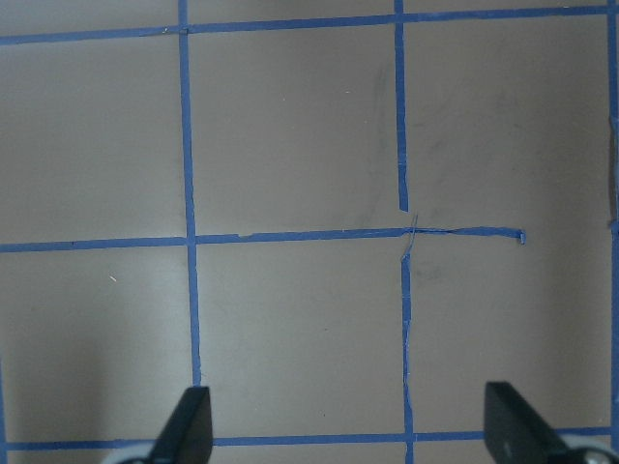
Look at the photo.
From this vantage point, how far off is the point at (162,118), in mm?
506 mm
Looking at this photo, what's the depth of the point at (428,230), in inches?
19.9 in
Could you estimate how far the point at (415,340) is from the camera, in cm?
51.1 cm
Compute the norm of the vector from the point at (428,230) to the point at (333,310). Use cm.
14.1 cm
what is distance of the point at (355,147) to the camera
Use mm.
502 mm
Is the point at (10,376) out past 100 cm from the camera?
no
